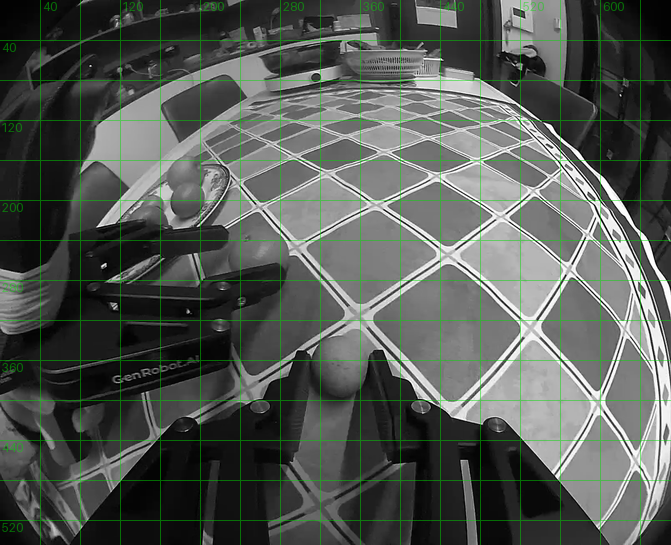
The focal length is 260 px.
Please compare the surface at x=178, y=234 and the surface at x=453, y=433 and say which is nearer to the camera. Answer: The surface at x=453, y=433
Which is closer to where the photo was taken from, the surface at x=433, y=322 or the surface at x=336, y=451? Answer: The surface at x=336, y=451
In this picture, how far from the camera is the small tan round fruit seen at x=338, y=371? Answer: 109 mm
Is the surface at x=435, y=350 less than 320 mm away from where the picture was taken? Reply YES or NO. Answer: YES
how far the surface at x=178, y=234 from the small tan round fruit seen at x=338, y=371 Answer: 130 mm
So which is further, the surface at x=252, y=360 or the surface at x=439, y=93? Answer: The surface at x=439, y=93
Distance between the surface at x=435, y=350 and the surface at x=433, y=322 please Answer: 17 mm
